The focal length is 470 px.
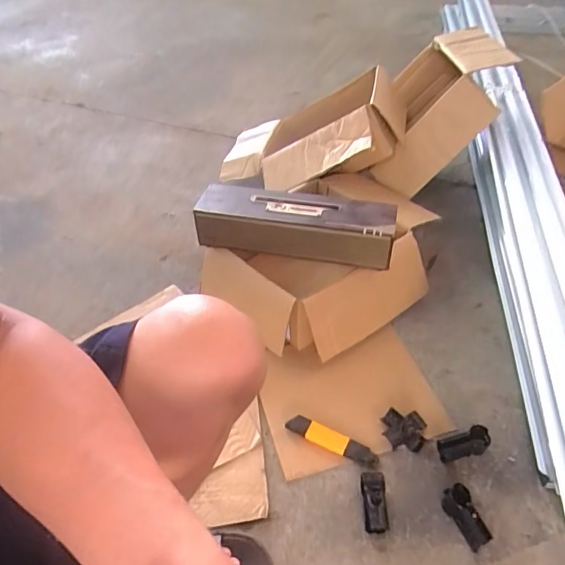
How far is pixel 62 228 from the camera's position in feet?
4.221

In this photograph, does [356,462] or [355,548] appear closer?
[355,548]

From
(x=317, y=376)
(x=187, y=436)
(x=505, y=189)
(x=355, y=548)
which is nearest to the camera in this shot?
(x=187, y=436)

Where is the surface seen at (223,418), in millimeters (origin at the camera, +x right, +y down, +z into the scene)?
(-51, 120, 408)

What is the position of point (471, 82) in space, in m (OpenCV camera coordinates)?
(0.473, -0.501, 1.165)

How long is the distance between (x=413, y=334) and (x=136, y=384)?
2.179 ft

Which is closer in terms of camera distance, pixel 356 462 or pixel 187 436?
pixel 187 436

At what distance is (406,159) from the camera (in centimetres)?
111.5

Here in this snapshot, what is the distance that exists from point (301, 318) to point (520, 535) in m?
0.462

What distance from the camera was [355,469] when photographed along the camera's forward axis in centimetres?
71.9

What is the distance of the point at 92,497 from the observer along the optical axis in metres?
0.267

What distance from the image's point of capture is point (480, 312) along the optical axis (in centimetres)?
98.3

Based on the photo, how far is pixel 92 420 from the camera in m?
0.301

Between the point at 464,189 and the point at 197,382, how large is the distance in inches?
46.07

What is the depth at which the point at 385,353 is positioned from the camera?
0.837 metres

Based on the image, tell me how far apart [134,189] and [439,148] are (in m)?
0.855

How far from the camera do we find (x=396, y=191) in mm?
1168

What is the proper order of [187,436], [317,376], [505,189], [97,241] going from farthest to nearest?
[97,241], [505,189], [317,376], [187,436]

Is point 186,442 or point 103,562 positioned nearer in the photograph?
point 103,562

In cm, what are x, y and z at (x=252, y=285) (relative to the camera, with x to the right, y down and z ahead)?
(-5.7, 0.5, 88.5)

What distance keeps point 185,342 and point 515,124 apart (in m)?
1.154

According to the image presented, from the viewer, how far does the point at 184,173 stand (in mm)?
1460

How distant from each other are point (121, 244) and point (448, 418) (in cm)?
85.2
